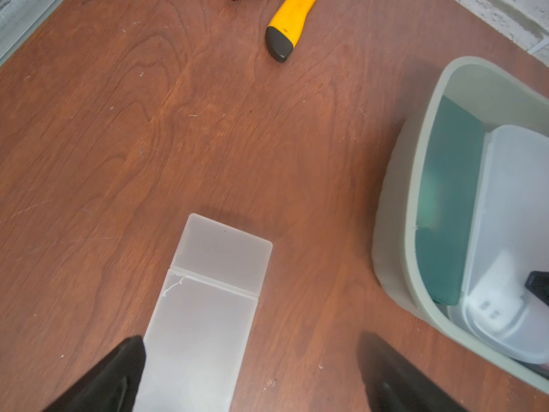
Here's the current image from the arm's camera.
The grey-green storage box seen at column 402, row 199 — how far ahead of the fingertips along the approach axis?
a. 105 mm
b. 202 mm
a
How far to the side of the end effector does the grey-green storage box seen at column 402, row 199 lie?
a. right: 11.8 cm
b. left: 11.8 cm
a
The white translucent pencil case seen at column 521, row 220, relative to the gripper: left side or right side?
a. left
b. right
b
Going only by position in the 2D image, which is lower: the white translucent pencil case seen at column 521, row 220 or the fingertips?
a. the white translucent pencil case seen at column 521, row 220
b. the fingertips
b
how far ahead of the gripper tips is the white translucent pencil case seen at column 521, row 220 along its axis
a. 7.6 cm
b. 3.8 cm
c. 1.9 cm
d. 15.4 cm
d
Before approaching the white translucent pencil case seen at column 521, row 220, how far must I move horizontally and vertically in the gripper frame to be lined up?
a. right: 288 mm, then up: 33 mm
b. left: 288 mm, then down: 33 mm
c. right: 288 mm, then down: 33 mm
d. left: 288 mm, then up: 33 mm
c
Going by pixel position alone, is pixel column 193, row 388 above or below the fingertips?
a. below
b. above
a
